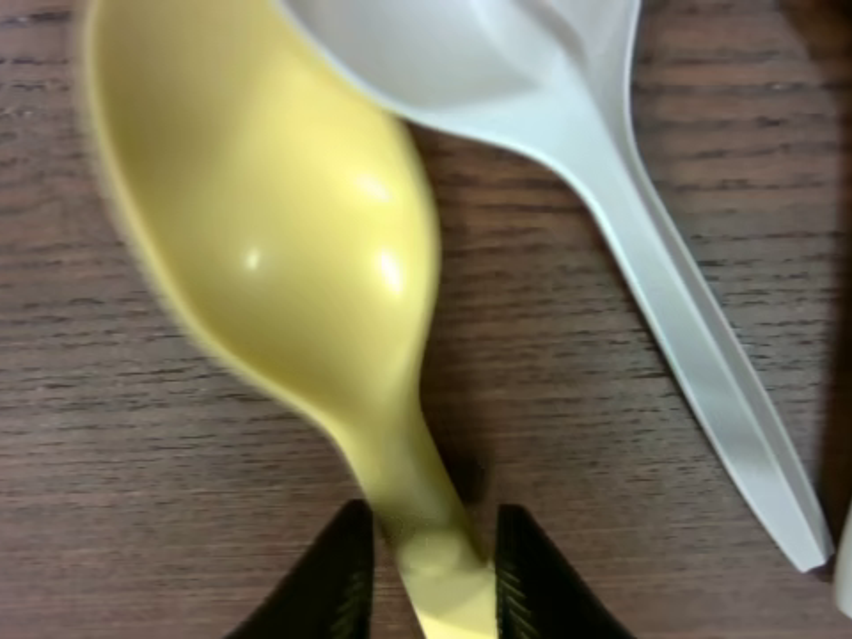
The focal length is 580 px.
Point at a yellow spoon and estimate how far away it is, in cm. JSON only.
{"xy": [267, 183], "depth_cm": 7.0}
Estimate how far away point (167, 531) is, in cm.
10.6
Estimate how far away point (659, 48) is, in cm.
6.8
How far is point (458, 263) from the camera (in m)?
0.081
